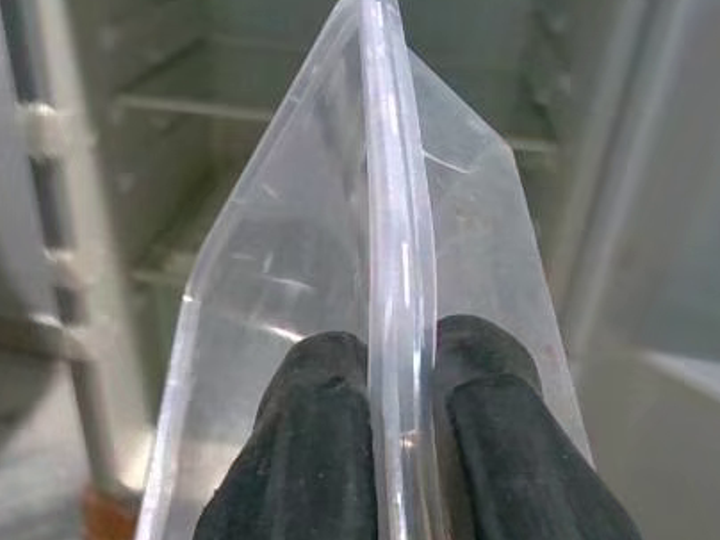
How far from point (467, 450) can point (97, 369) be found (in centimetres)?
64.5

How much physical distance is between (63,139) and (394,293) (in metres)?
0.520

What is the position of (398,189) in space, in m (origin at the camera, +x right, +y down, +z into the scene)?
(0.005, -0.011, 0.097)

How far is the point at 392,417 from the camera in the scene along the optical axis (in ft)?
0.250

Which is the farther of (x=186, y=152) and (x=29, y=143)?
(x=186, y=152)

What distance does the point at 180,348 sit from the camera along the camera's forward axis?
18.9 centimetres

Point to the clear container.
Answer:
(378, 296)

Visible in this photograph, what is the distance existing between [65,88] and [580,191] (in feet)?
1.249

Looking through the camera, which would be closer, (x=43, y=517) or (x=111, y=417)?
(x=111, y=417)

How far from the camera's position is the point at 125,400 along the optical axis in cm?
71.8

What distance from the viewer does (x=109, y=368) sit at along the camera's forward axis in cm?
67.2

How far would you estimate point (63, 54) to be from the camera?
0.528 m

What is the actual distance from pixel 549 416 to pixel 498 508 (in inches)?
0.55

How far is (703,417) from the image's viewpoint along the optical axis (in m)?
0.394

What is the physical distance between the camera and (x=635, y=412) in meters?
0.419

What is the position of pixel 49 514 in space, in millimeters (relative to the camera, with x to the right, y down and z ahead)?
(-438, 343, 979)

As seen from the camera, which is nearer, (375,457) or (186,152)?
(375,457)

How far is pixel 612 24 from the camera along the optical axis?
461 mm
